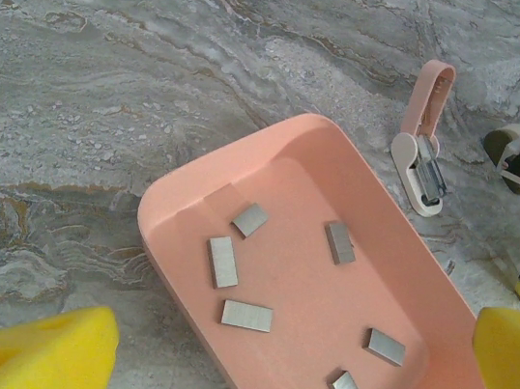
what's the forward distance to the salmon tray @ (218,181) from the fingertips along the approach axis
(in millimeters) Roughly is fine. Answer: 135 millimetres
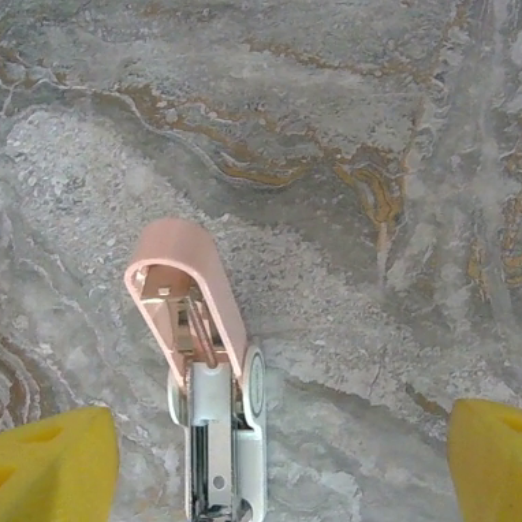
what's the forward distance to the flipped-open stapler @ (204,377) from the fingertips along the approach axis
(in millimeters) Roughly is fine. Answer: 66 millimetres
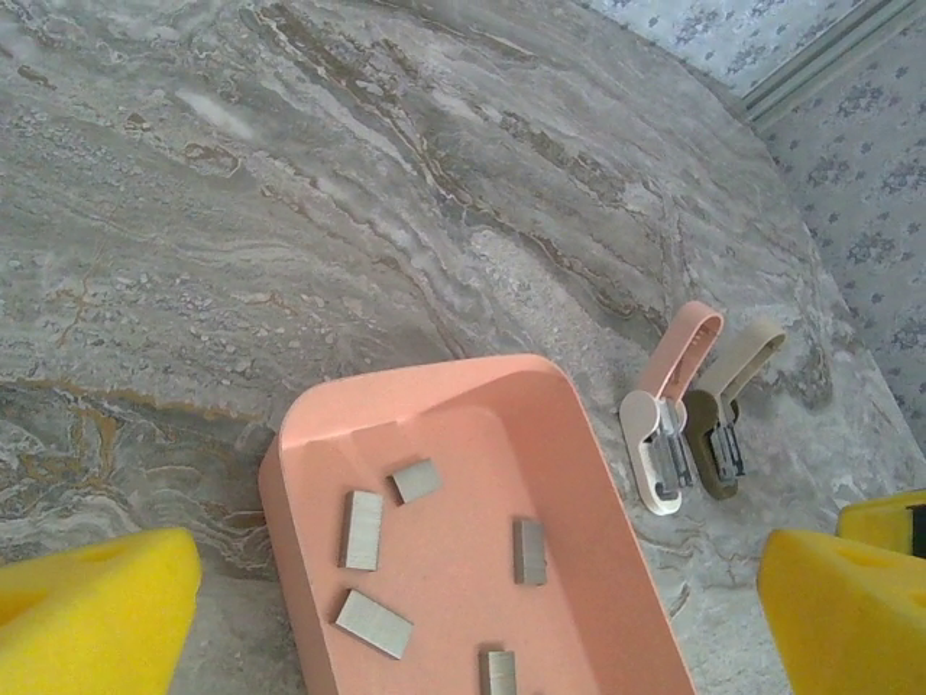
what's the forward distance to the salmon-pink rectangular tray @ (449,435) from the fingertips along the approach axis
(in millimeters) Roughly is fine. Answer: 137 millimetres
